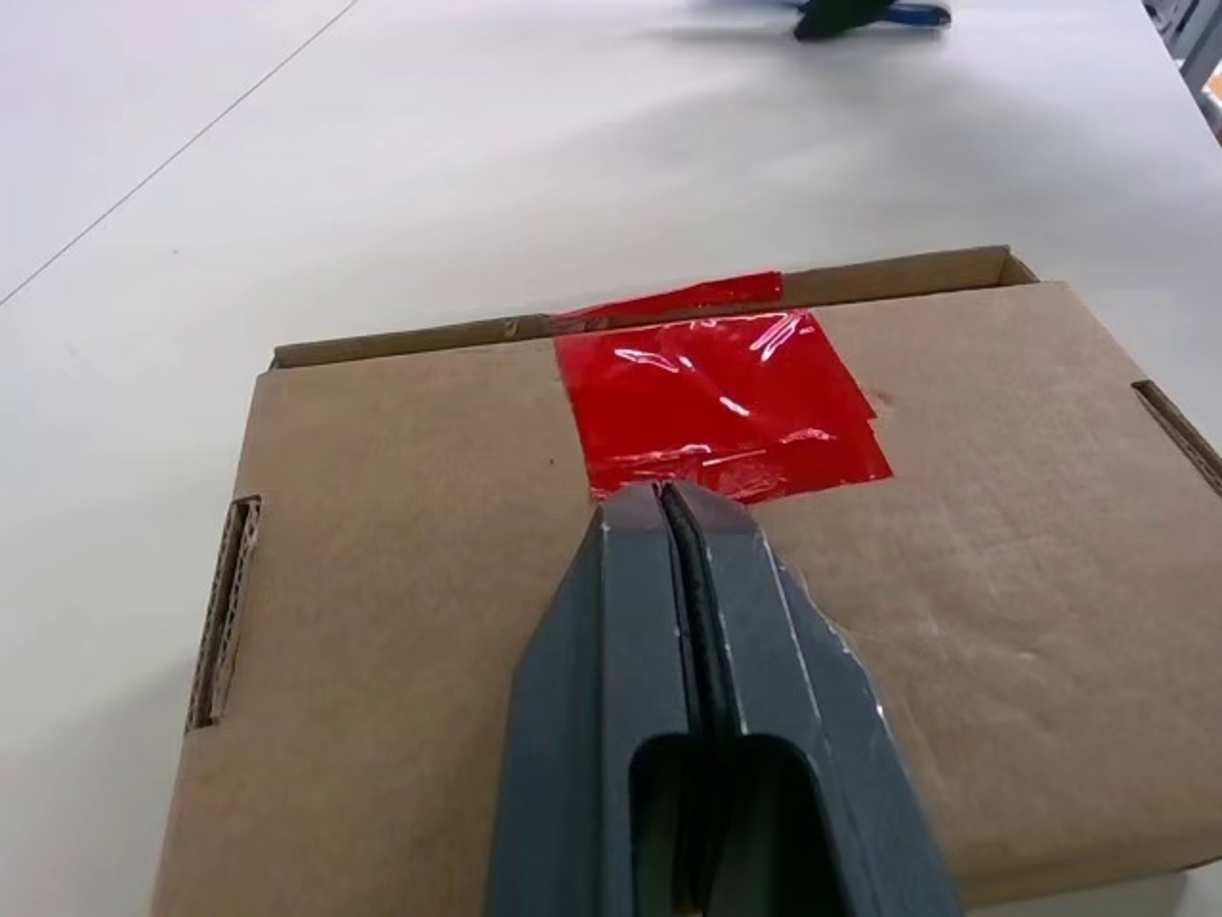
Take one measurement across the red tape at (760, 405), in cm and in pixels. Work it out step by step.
True span ≈ 4.6 cm
Edge pixels: (577, 429), (862, 393)
Apparent span = √((862 - 577)² + (429 - 393)²) = 287 px
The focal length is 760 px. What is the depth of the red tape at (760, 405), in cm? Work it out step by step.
Depth = focal length × true span / apparent span = 760 × 4.6 / 287 = 12.2 cm
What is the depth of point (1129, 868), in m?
0.079
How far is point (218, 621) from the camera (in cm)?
9.9
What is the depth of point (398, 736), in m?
0.087
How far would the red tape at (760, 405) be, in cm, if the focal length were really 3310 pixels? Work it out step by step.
Depth = focal length × true span / apparent span = 3310 × 4.6 / 287 = 53.1 cm
